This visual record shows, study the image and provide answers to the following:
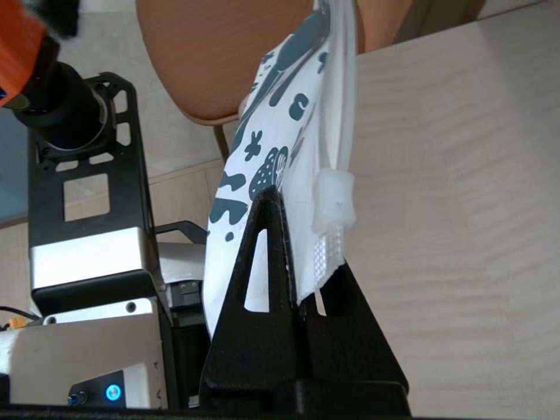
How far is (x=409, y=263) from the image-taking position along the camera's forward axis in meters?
0.258

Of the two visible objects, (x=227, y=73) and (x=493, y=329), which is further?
(x=227, y=73)

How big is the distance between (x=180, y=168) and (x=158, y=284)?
0.787 meters

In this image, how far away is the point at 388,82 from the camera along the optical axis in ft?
0.968

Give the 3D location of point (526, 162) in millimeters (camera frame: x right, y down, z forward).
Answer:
(169, -33, 269)

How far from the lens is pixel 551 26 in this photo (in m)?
0.294

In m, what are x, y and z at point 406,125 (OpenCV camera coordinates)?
(0.093, -0.063, 0.285)

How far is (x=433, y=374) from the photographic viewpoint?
23.6 cm

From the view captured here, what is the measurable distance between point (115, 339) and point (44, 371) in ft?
0.350

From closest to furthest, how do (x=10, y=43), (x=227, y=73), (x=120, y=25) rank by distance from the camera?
(x=10, y=43) < (x=227, y=73) < (x=120, y=25)

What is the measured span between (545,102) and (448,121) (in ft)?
0.217

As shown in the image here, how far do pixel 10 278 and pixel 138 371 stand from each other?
1.020 meters

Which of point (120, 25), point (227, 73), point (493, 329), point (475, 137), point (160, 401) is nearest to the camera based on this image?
point (493, 329)

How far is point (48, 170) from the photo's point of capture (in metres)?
0.475

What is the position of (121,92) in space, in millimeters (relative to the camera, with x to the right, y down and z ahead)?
(-234, -174, 538)

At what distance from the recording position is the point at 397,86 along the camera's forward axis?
0.964 ft

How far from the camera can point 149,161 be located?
1216 mm

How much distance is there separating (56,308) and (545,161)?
50.9cm

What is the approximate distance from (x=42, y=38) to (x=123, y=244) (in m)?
0.232

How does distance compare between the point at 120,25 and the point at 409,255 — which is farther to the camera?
the point at 120,25

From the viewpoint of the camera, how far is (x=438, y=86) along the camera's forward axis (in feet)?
0.955

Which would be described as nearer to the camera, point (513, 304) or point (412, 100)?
point (513, 304)

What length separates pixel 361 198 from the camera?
0.273 m
